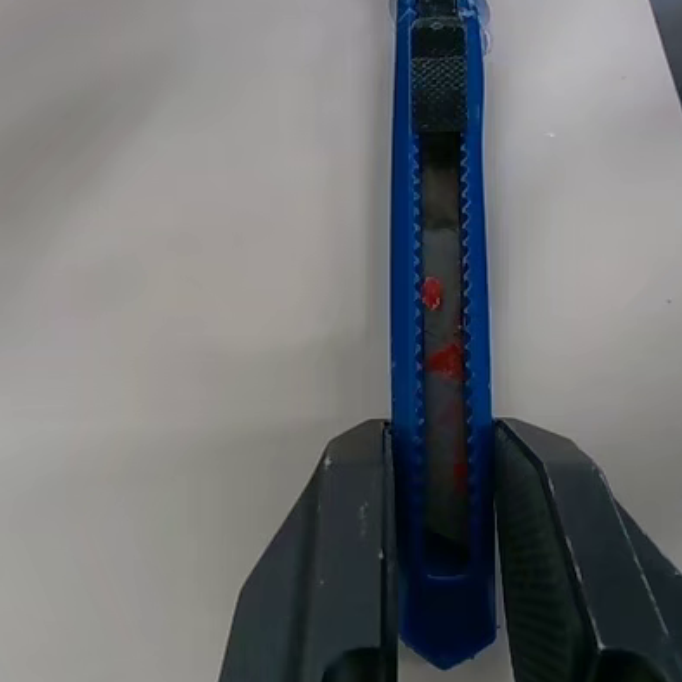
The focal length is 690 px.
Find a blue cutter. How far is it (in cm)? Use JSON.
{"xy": [442, 326], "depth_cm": 10.3}
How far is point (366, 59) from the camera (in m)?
0.13
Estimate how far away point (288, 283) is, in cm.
11.5
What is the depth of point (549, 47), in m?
0.13
